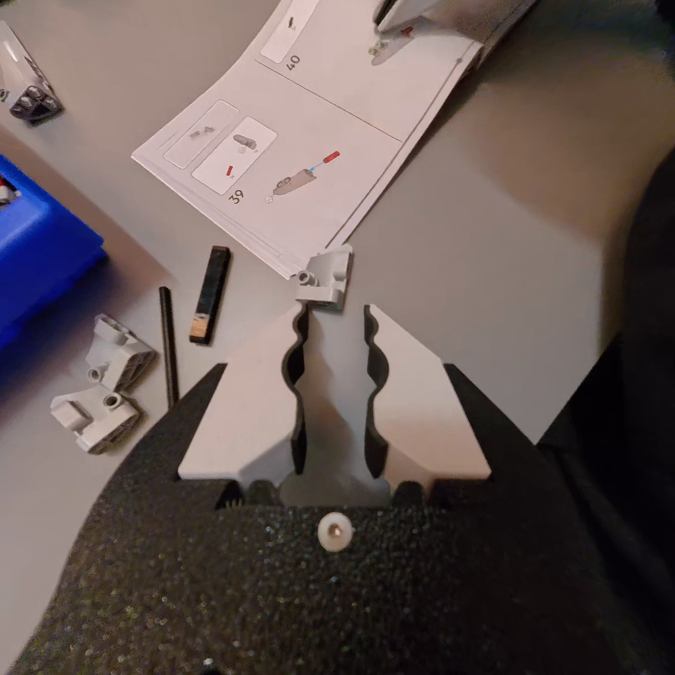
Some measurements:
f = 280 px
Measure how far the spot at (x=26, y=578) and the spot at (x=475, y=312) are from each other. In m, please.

0.248 m

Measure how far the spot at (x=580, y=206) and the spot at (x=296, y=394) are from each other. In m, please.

0.206 m

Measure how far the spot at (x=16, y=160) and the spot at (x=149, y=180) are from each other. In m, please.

0.081 m

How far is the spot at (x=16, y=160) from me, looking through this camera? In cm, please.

16.9 cm

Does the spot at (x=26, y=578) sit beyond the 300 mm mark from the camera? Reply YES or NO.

NO

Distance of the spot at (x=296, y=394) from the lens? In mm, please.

83 mm

